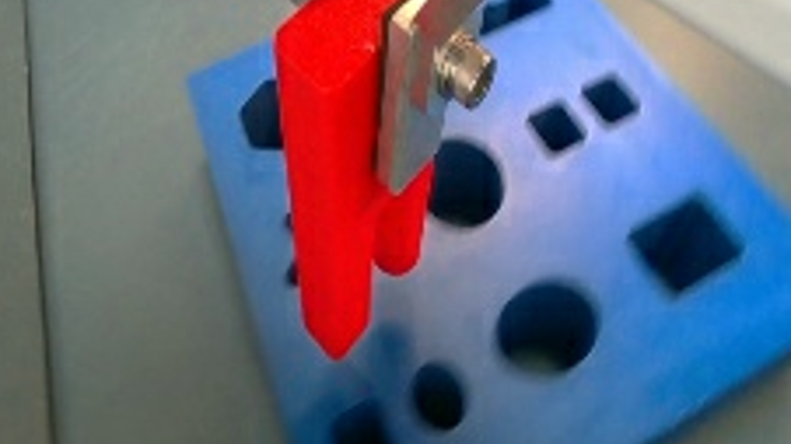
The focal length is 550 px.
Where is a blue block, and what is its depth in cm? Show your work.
Pixel: (600, 270)
Edge pixels: (267, 361), (760, 191)
Size in pixels = √((760 − 267)² + (361 − 191)²) = 521 px
True size ≈ 22.7 cm
Distance from the camera = focal length × true size ÷ size in pixels = 550 × 22.7 ÷ 521 = 24.0 cm
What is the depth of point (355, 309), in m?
0.18
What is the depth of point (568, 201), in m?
0.25
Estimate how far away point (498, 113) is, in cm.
27.8
